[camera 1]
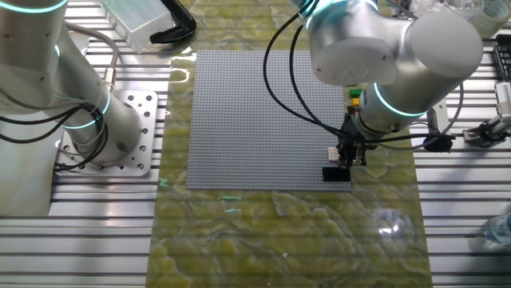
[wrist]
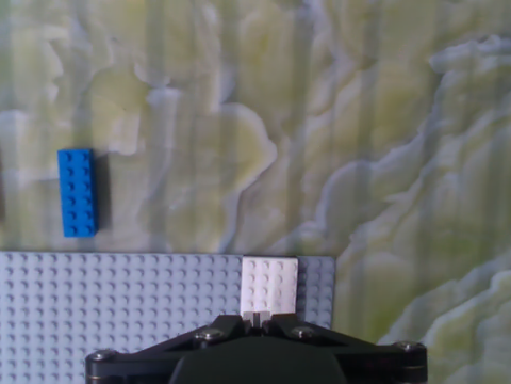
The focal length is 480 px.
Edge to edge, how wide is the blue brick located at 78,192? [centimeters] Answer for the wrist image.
2
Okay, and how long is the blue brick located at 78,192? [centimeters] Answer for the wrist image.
5
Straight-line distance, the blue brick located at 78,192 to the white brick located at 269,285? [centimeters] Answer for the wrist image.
12
